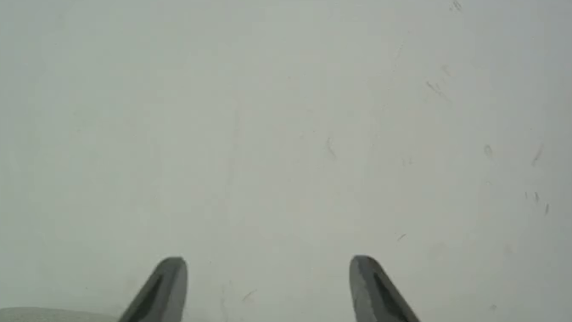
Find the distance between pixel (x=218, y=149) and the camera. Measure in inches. Approximately 22.3 in
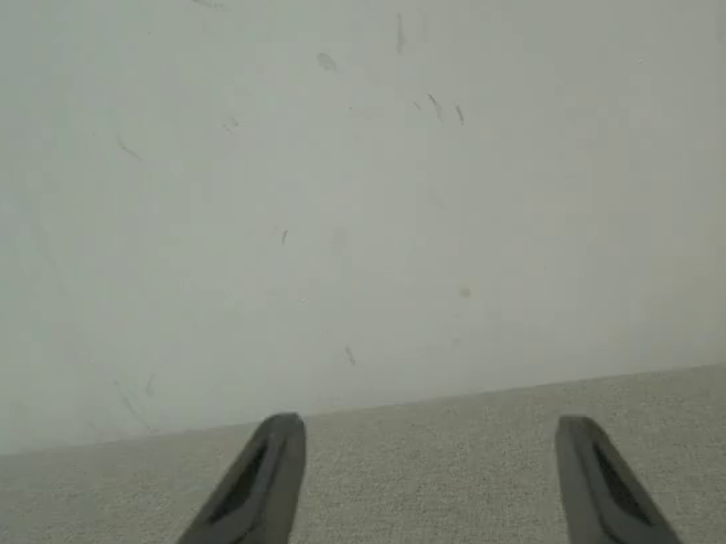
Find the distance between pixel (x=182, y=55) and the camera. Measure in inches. Approximately 22.9 in
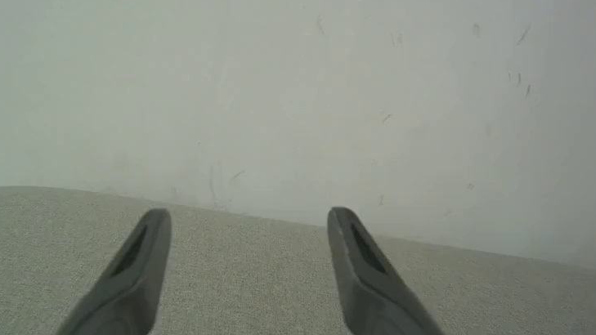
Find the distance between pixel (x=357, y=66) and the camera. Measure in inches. Approximately 21.7 in
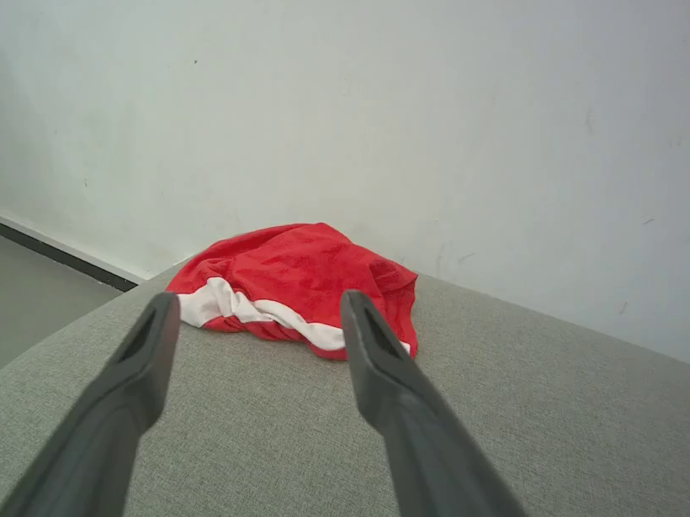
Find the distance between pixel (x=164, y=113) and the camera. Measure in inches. Approximately 31.2 in
